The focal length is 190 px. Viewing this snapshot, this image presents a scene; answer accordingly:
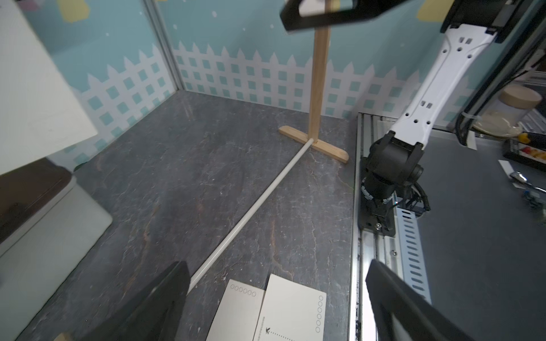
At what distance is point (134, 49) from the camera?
2.038 feet

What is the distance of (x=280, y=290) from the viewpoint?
1.074ft

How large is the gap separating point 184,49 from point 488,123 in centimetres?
104.3

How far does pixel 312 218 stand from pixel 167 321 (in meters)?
0.36

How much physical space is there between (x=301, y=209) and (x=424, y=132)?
0.864ft

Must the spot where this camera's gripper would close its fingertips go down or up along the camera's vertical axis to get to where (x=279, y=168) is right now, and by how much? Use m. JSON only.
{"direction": "up", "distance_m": 0.043}

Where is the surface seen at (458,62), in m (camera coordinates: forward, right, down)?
(0.301, 0.290, -0.152)

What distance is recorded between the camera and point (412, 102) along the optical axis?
0.34m

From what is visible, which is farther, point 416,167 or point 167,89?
point 167,89

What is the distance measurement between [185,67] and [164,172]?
1.516ft

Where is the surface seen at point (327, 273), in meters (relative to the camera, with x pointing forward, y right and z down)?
(0.345, 0.094, 0.183)

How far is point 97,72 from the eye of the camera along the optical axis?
54.2 centimetres

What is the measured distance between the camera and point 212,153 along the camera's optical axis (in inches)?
21.45

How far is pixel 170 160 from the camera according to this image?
0.53m

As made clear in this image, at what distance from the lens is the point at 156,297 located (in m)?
0.07

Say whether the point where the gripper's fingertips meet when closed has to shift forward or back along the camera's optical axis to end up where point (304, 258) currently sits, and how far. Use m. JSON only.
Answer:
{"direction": "forward", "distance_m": 0.267}

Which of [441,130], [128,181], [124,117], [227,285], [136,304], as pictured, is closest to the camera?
[136,304]

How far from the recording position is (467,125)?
55.8cm

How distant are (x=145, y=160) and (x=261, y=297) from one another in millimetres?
451

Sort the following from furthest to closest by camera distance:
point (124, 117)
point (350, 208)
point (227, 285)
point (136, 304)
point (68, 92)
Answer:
1. point (124, 117)
2. point (350, 208)
3. point (227, 285)
4. point (68, 92)
5. point (136, 304)

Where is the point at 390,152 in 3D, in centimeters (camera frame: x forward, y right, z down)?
(34.2, 20.6, -2.2)

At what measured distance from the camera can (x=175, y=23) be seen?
2.119 feet

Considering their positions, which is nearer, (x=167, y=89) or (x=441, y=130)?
(x=441, y=130)

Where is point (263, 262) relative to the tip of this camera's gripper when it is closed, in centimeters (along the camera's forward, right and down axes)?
(26.2, -2.3, 12.1)

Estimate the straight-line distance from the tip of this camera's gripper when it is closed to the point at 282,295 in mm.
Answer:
276

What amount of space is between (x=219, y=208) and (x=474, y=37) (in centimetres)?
53.2

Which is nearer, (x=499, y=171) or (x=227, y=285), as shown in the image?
(x=227, y=285)
